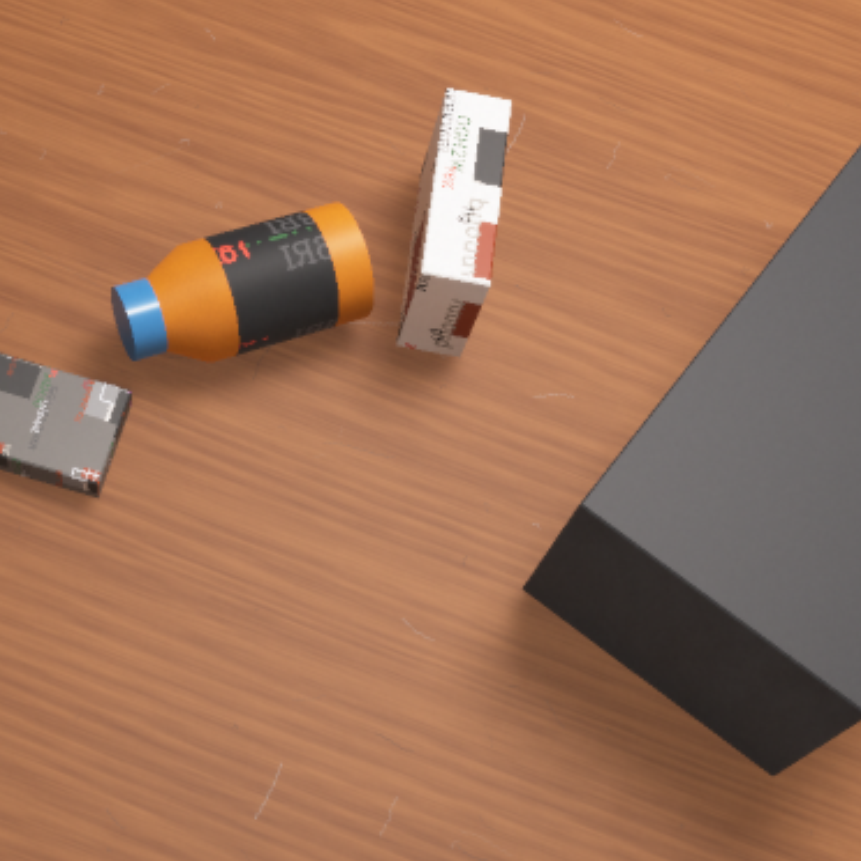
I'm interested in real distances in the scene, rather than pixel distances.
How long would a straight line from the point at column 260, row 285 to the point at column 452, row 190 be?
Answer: 3.4 in
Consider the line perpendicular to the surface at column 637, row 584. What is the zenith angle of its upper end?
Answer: 90 deg
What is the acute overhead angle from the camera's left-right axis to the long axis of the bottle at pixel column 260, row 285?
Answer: 24 deg
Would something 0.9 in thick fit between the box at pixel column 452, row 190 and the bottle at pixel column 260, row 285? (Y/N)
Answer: N
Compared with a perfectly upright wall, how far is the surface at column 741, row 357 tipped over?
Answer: 90 deg
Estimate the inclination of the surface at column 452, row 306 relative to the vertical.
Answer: 0 deg
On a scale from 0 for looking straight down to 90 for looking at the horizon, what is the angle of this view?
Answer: 29 deg
